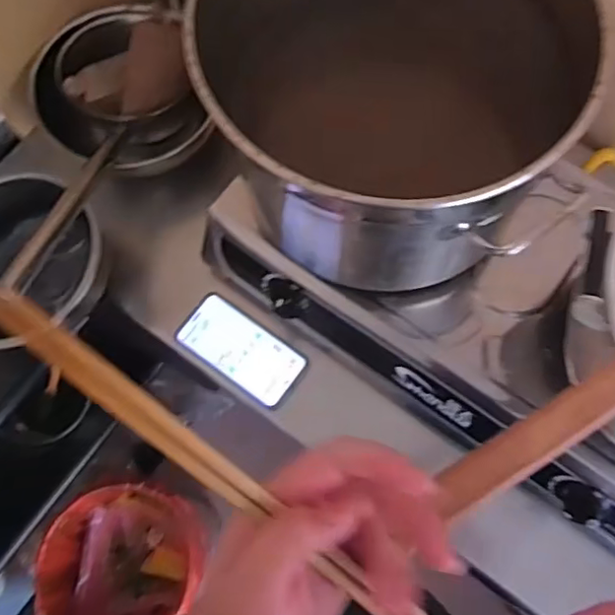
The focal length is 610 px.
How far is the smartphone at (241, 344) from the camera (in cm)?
79.6
